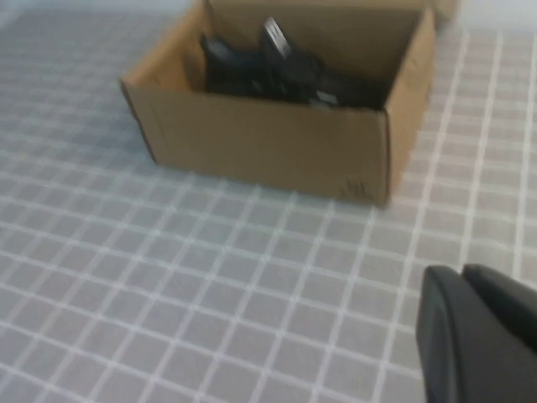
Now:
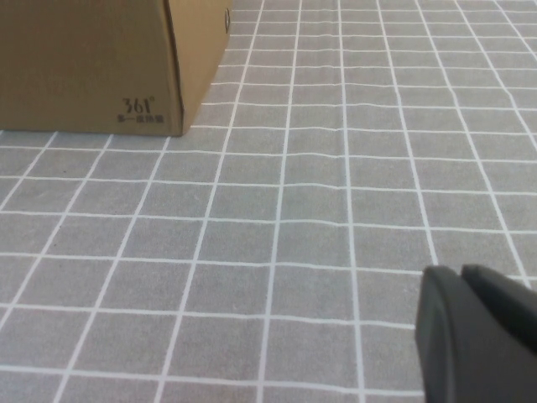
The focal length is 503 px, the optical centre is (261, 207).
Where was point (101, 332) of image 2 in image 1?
[329, 359]
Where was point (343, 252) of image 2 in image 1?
hidden
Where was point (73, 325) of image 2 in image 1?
[312, 350]
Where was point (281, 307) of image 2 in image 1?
hidden
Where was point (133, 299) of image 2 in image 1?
[348, 340]
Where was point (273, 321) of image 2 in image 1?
hidden
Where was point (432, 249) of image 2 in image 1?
out of view
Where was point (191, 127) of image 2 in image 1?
[392, 200]
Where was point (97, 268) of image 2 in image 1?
[325, 311]
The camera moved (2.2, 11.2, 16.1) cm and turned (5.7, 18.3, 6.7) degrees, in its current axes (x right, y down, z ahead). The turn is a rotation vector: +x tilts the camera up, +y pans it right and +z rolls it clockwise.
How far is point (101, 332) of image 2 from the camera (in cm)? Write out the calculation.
Same point in image 1: (329, 359)
Lens distortion: small
With the camera's turn undone = (329, 359) rotated by (-5.7, -18.3, -6.7) degrees = (188, 416)
Shift in x = 188 − 101 = 87 px
Pixels from centre = 188 − 261 = -73 px
Depth = (focal length × move right − pixels from centre × move ahead) ÷ shift = (503 × 2.2 − (-73) × 16.1) ÷ 87 = (1106.6 − (-1175.3)) ÷ 87 = 2281.9 ÷ 87 = 26.2 cm
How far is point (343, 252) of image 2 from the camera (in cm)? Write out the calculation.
Same point in image 1: hidden, so can't triangulate
Depth ≈ 31.3 cm
